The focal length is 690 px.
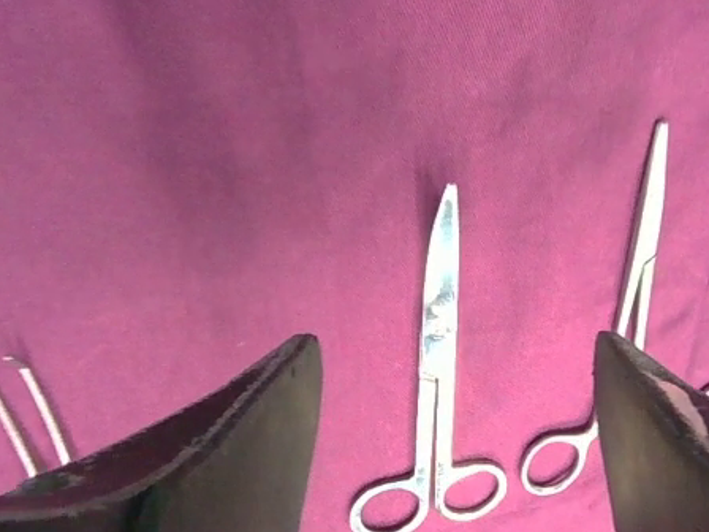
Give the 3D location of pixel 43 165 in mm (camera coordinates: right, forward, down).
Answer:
(-65, 156, -21)

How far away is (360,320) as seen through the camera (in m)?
0.19

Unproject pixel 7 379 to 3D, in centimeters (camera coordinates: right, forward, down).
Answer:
(-8.3, 18.1, 2.8)

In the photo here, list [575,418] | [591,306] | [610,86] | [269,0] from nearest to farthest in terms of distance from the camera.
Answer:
1. [269,0]
2. [610,86]
3. [591,306]
4. [575,418]

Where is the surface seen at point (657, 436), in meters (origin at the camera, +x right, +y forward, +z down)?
(0.044, 0.093, 0.025)

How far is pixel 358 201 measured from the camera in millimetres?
173

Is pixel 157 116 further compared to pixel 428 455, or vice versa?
pixel 428 455

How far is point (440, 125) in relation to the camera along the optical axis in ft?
0.55

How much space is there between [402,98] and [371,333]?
0.221ft

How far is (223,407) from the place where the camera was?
0.346ft

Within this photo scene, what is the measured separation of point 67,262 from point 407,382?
0.317ft

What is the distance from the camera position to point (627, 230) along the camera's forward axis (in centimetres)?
19.3

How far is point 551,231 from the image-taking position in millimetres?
188

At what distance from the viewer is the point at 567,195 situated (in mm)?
183

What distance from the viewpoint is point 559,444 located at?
0.773ft

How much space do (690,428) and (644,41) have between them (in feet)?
0.37

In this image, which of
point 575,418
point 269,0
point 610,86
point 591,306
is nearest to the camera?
point 269,0

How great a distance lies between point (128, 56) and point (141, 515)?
0.10 metres

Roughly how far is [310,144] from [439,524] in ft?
0.50

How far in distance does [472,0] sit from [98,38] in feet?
0.26

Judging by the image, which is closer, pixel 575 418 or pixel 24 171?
pixel 24 171

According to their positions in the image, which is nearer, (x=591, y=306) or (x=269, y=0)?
(x=269, y=0)

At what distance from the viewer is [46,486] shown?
7.9 cm
